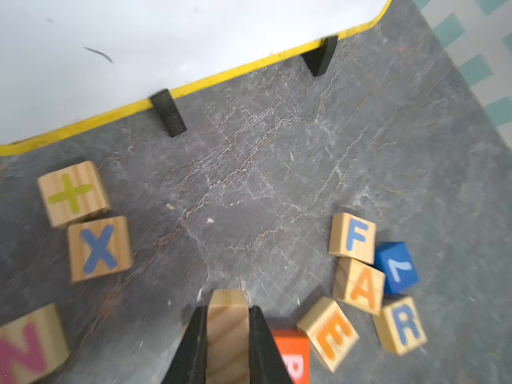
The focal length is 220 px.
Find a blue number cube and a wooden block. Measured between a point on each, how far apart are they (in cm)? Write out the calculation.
Blue number cube: pixel (393, 261), depth ≈ 17.3 cm
Wooden block: pixel (21, 351), depth ≈ 11.2 cm
Difference across the image ≈ 23.4 cm
Depth difference = 17.3 - 11.2 = 6.1 cm
Total distance = √(difference across the image² + depth difference²) = √(23.4² + 6.1²) = 24.2 cm
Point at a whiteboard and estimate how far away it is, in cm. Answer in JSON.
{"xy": [5, 75], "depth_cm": 9.5}
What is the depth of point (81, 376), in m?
0.126
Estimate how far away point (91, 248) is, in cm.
12.8
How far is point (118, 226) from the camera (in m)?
0.134
